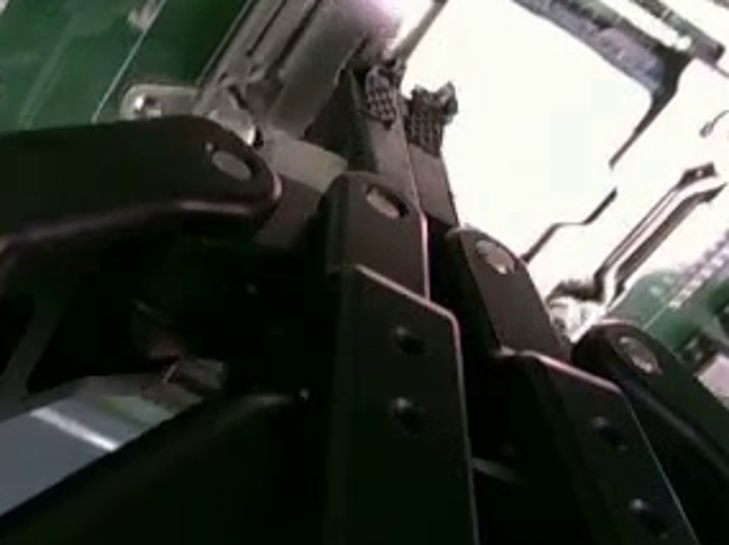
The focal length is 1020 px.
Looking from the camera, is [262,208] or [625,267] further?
[625,267]

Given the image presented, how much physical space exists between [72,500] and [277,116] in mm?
98

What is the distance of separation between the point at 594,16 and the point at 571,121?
17 mm

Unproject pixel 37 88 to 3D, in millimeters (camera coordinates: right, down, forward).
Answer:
(-54, -31, 164)

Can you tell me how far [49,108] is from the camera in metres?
0.166

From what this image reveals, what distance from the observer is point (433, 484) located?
0.080 m

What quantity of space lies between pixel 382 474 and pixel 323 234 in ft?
0.135

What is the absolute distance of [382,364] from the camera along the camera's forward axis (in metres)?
0.091

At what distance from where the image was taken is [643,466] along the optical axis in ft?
0.313

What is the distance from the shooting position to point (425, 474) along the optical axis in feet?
0.265

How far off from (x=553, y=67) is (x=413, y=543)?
102mm

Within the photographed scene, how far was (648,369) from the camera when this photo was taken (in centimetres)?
12.2

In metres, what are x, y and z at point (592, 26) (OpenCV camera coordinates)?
(0.036, -0.039, 0.159)

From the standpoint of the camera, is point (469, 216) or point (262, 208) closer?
point (262, 208)

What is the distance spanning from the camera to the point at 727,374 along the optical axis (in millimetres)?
195

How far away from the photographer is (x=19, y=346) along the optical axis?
0.096 meters

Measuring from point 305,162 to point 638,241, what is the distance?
72 millimetres

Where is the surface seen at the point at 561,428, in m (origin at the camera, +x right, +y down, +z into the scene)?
(0.018, 0.014, 0.096)

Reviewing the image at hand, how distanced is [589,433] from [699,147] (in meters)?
0.088

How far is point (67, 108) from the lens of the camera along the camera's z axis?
0.545 ft

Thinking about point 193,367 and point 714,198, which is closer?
point 193,367
